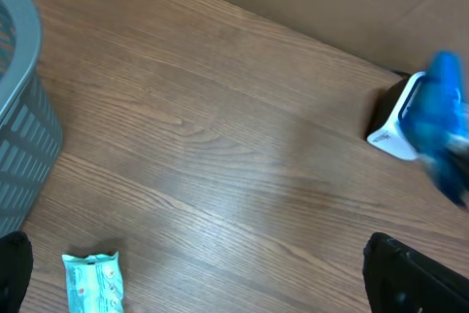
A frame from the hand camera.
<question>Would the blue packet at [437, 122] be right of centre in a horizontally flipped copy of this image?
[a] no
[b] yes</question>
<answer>a</answer>
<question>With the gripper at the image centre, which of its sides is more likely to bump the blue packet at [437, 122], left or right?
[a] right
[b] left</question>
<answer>a</answer>
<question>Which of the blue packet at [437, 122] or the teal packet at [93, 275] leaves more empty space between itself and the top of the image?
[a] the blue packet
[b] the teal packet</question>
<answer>b</answer>
